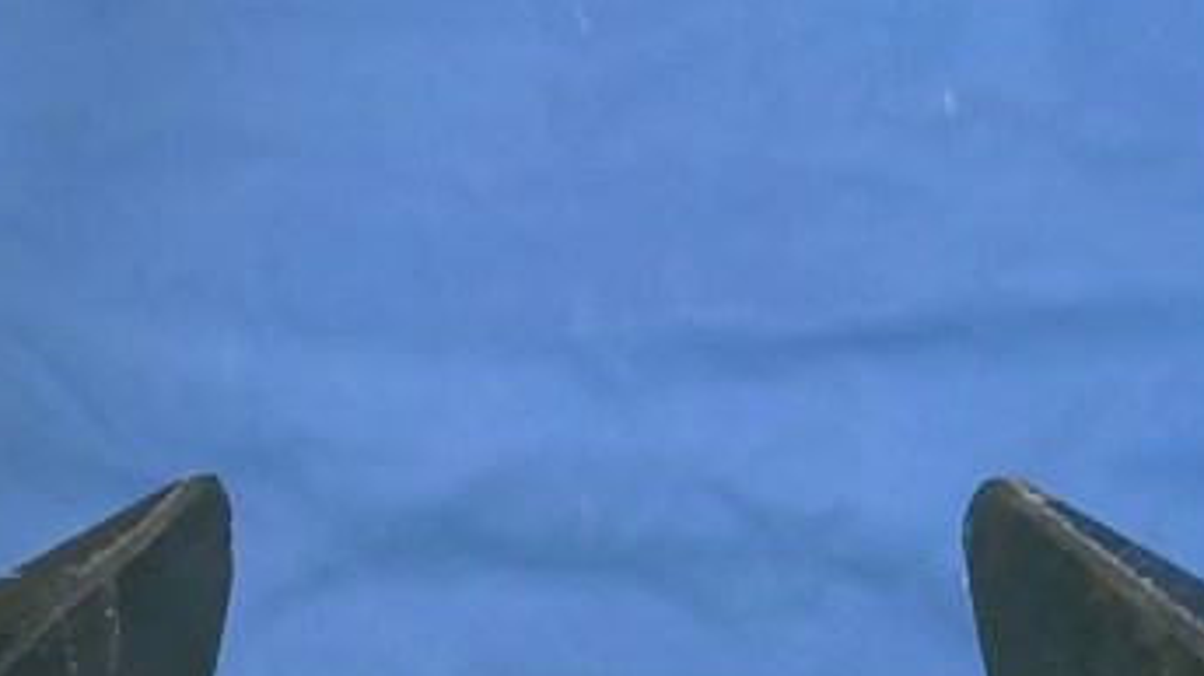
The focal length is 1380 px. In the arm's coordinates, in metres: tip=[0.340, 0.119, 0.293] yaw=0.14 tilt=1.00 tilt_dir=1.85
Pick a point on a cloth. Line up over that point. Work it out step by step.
Cloth: at (733, 19)
Spot straight below the gripper: (798, 504)
Gap right in the picture ≈ -0.018 m
Gap up in the picture ≈ 0.148 m
Picture right, in the arm's axes = (cos(yaw), sin(yaw)) = (cos(0.14), sin(0.14)) = (0.990, 0.140)
Picture up, in the arm's axes = (-sin(yaw), cos(yaw)) = (-0.140, 0.990)
Move = gap right × picture right + gap up × picture up = -0.018 × (0.990, 0.140) + 0.148 × (-0.140, 0.990) = (-0.039, 0.144) m
Target = tip + move = (0.340, 0.119) + (-0.039, 0.144) = (0.301, 0.263) m
Distance to move = √((-0.039)² + 0.144²) = 0.149 m
Already lined up (within 0.02 m)? 0.149 ≥ 0.02, so no
